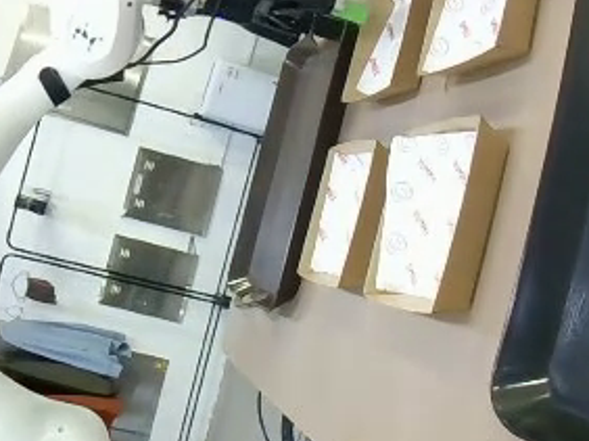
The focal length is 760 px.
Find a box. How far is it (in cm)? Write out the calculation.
Location: (443, 172)
Opposite edges: (413, 309), (455, 119)
Span in the image = sqrt((455 - 413)**2 + (309 - 119)**2) = 195 px
True span ~ 14.7 cm
Distance from the camera = focal length * true span / span in the image = 760 * 14.7 / 195 = 57.3 cm
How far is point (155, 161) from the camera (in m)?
4.148
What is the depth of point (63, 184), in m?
4.004
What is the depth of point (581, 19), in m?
0.411
